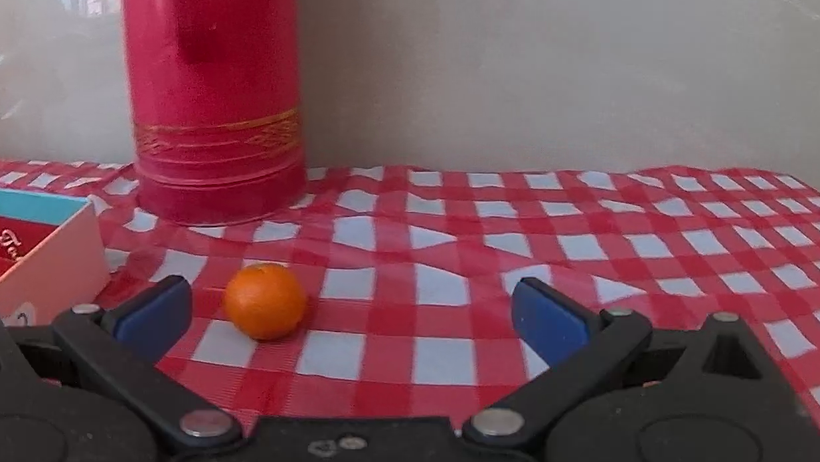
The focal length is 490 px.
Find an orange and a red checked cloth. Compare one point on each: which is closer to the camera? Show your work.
Orange: pixel (265, 300), depth ≈ 23.3 cm
Red checked cloth: pixel (632, 245), depth ≈ 31.4 cm
Comparison: 23.3 < 31.4
Answer: orange
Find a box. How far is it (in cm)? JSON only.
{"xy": [54, 265], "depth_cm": 22.3}
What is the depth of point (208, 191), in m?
0.352
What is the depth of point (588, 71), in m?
0.441
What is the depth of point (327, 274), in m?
0.299
